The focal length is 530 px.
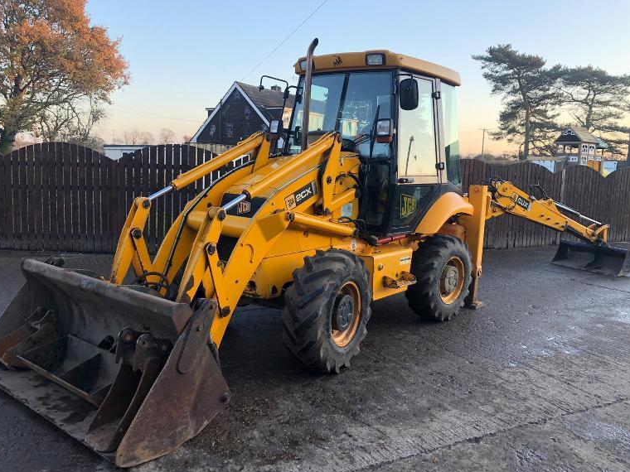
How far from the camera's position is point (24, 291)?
4.43 m

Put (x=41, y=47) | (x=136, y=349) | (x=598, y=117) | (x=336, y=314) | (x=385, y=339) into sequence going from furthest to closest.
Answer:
(x=598, y=117) → (x=41, y=47) → (x=385, y=339) → (x=336, y=314) → (x=136, y=349)

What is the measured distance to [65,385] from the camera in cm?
375

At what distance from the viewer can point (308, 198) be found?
496cm

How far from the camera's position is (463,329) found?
6309 mm

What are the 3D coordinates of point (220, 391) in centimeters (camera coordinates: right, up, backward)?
(-65, -106, -360)

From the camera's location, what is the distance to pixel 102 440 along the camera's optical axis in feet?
10.6

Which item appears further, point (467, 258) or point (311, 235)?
point (467, 258)

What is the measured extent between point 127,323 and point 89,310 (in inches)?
18.8

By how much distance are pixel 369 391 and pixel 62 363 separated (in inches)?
98.7

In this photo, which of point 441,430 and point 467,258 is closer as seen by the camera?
point 441,430

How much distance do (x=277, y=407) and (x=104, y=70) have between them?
2671 cm

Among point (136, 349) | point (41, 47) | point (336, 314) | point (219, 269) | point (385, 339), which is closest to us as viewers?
point (136, 349)

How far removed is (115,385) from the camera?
11.2 feet

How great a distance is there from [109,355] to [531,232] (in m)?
11.6

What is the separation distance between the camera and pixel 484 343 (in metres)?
5.88

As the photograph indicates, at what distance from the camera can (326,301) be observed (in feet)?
14.3

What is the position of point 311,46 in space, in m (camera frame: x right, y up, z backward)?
(-0.03, 1.74, -4.86)

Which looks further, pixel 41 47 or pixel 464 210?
pixel 41 47

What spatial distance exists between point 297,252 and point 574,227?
6.63 metres

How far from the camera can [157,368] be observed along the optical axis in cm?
342

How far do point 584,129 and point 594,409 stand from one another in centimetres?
3094

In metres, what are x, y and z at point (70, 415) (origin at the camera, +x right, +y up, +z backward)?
(-1.67, -1.23, -3.61)
